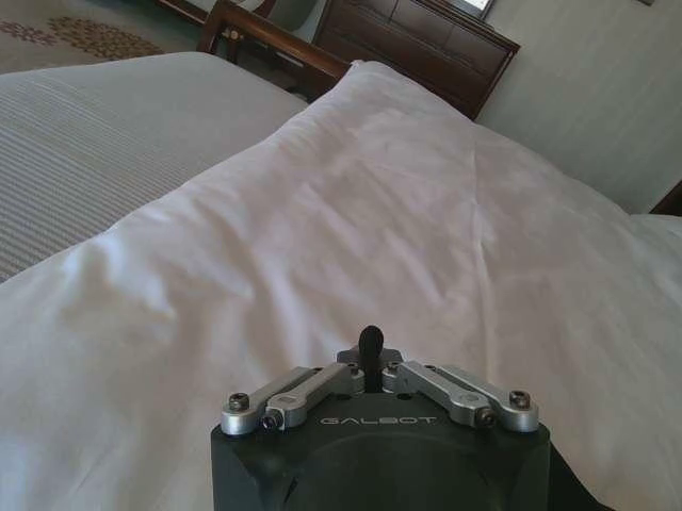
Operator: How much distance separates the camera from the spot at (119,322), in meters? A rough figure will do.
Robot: approx. 0.23 m
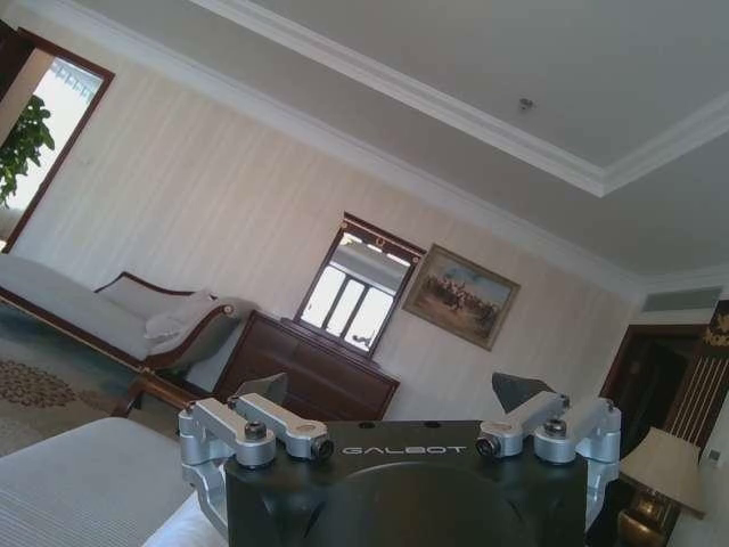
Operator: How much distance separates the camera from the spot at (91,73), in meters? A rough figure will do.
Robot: approx. 3.83 m
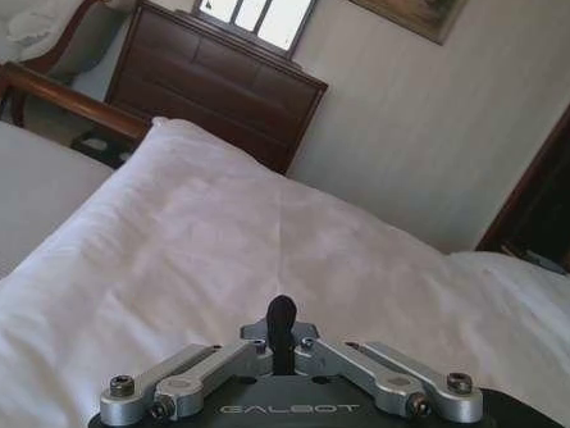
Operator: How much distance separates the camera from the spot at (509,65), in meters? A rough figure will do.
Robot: approx. 3.39 m
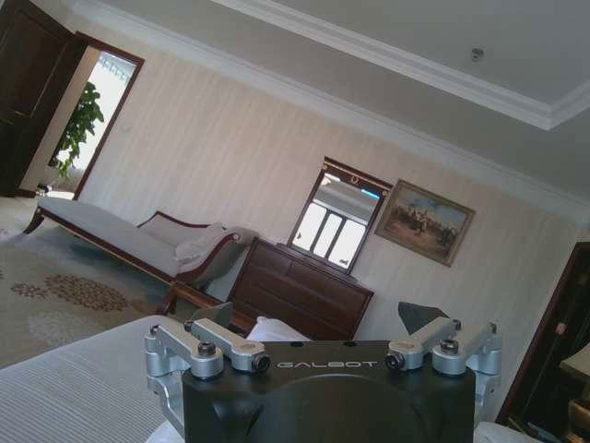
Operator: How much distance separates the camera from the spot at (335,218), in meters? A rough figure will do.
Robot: approx. 3.68 m
